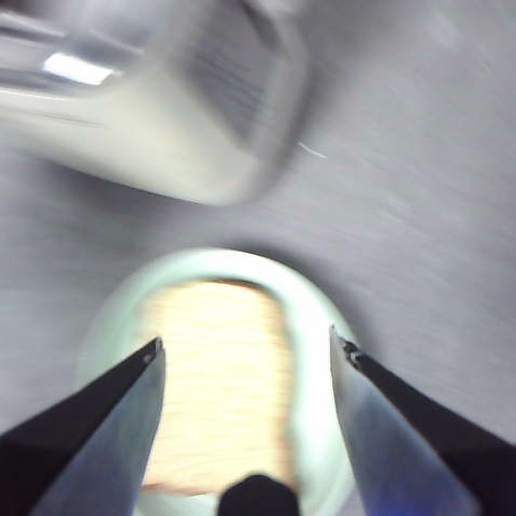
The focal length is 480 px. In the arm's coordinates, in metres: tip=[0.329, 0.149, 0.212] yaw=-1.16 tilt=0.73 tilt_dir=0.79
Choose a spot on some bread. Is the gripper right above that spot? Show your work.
Bread: pixel (220, 376)
Going straight down, the gripper lands at: (346, 383)
Offset right in the picture ≈ -0.086 m
Offset up in the picture ≈ 0.005 m
Picture right, in the arm's axes = (cos(yaw), sin(yaw)) = (cos(-1.16), sin(-1.16)) = (0.399, -0.917)
Picture up, in the arm's axes = (-sin(yaw), cos(yaw)) = (0.917, 0.399)
Move = offset right * picture right + offset up * picture up = -0.086 * (0.399, -0.917) + 0.005 * (0.917, 0.399) = (-0.030, 0.081) m
Target = tip + move = (0.329, 0.149) + (-0.030, 0.081) = (0.299, 0.230) m
Distance to move = sqrt((-0.030)^2 + 0.081^2) = 0.086 m
Lined up (within 0.02 m)? 0.086 >= 0.02, so no
